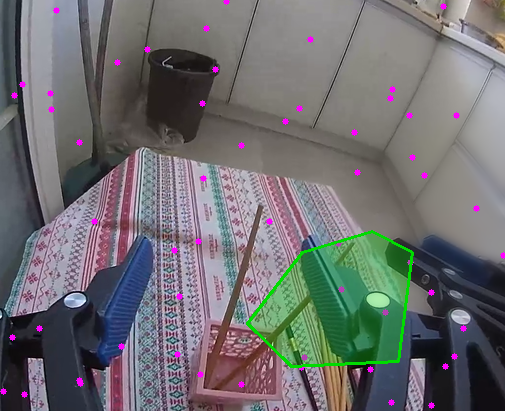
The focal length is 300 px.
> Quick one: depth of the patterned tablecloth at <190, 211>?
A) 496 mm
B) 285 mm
A
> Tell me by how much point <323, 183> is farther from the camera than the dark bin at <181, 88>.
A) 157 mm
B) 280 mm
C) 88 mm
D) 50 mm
B
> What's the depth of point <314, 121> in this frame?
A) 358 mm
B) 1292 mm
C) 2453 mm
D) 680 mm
B
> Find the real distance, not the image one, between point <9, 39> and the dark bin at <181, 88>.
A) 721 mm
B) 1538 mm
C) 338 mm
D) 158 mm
A
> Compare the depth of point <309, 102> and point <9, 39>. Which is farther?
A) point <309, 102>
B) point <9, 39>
A
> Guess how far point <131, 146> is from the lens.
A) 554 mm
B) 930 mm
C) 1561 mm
B
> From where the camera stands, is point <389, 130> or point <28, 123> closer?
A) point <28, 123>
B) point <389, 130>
A
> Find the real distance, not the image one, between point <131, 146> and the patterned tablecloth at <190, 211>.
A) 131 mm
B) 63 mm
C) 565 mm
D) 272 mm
C
